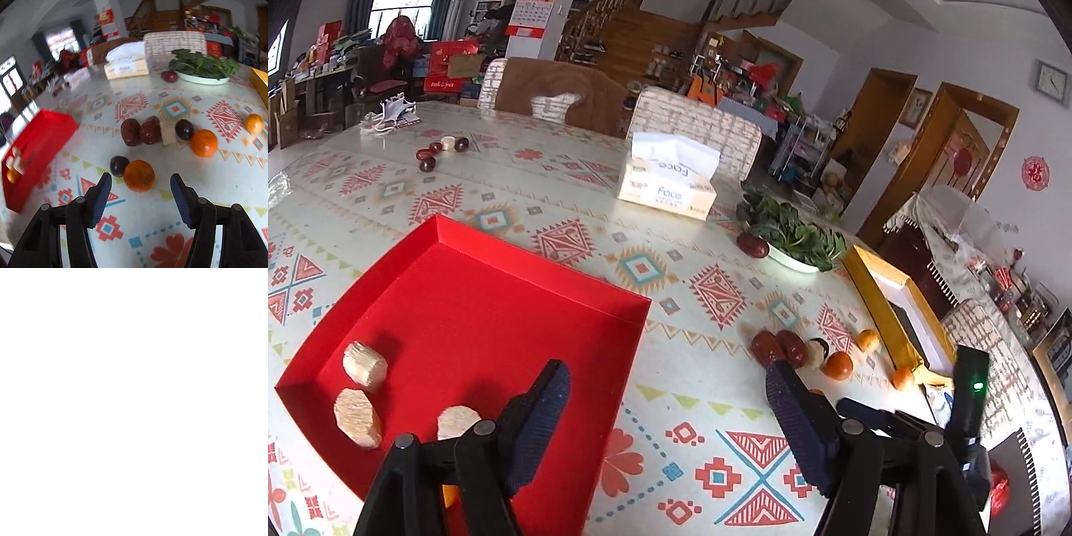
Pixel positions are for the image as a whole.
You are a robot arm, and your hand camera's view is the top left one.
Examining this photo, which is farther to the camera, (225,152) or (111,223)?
(225,152)

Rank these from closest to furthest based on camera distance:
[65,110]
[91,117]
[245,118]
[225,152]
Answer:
[225,152] → [245,118] → [91,117] → [65,110]

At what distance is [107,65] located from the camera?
36.3 centimetres

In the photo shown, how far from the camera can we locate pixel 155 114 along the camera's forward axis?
219 millimetres

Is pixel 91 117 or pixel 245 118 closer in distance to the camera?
pixel 245 118

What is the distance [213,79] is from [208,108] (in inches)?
3.88

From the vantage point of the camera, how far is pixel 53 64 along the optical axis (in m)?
2.684

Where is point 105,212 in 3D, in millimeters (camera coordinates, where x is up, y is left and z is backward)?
(-90, 34, -124)

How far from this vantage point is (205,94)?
0.744ft

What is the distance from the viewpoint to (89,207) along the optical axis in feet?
0.219

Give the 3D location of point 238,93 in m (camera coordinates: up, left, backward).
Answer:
(0.102, -0.243, -0.211)

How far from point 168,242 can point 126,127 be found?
0.150m

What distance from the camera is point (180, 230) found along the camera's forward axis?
3.60 inches

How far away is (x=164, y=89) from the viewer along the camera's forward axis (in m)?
0.271

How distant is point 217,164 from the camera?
12.7 centimetres

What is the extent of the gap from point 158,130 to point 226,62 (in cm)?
27.2

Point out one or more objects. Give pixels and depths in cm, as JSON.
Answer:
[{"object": "dark plum", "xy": [118, 166], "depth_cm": 13.7}]

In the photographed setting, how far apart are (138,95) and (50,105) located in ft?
1.310
